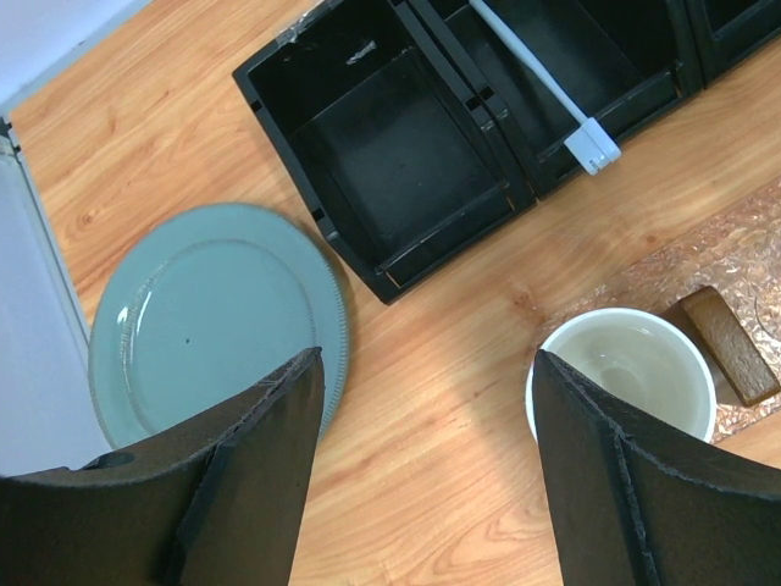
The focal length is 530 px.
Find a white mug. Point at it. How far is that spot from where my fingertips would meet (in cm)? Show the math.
Where the fingertips would meet: pixel (426, 360), depth: about 14.9 cm
White mug: pixel (626, 368), depth: about 27.6 cm
Ahead = object depth - fingertip depth = 27.6 - 14.9 = 12.7 cm
Right of the fingertips: about 10.4 cm
Down from the fingertips: about 1.9 cm
Straight-line distance = sqrt(ahead^2 + right^2 + down^2) = sqrt(12.7^2 + 10.4^2 + 1.9^2) = 16.5 cm
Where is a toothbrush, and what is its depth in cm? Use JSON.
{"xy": [541, 79], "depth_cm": 33.9}
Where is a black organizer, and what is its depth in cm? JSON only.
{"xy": [393, 147], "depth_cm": 39.7}
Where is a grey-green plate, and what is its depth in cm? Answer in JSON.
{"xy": [210, 318], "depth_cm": 41.0}
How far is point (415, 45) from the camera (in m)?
0.326
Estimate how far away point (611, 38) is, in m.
0.369
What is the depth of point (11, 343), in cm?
43.4
